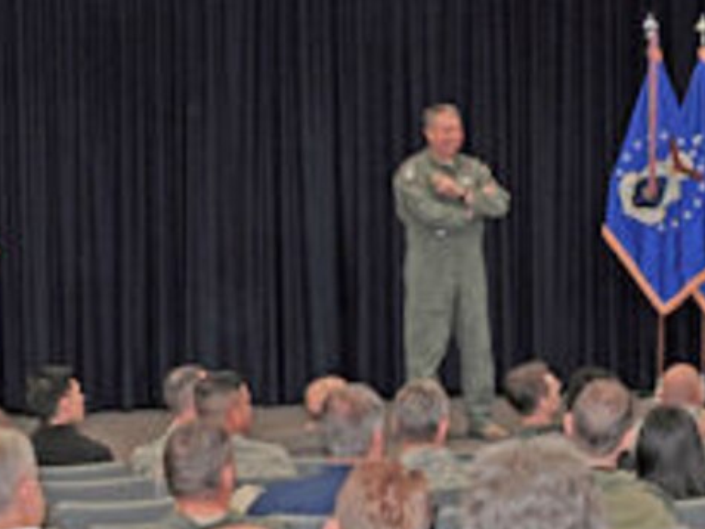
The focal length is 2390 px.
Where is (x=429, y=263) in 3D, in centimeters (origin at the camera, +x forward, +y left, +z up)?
(1082, -35, 0)

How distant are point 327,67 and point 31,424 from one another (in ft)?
13.4

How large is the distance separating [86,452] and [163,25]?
5590 millimetres

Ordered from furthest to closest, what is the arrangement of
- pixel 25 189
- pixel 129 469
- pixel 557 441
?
pixel 25 189 > pixel 129 469 > pixel 557 441

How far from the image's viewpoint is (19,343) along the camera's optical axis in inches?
492

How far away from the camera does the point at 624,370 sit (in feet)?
42.7

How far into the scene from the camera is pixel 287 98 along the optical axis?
41.5 feet

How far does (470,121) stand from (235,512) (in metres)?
7.48

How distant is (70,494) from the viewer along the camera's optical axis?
20.6 ft

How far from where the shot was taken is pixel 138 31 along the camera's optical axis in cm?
1243

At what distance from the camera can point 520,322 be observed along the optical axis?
510 inches

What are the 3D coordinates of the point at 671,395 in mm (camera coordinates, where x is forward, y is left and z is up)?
(7241, -974, -400)

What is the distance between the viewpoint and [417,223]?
35.2 feet

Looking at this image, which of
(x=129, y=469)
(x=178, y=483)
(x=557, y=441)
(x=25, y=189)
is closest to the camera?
(x=557, y=441)

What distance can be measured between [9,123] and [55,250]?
698mm

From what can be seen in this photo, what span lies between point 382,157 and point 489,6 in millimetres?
987

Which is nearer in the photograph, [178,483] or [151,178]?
[178,483]

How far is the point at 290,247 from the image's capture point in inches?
502

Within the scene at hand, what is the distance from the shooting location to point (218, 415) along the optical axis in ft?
22.5

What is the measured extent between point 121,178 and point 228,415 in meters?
5.74

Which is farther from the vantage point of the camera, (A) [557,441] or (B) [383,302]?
(B) [383,302]

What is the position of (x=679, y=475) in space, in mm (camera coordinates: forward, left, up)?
(5948, -818, -529)

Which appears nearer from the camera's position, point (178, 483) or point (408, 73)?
point (178, 483)
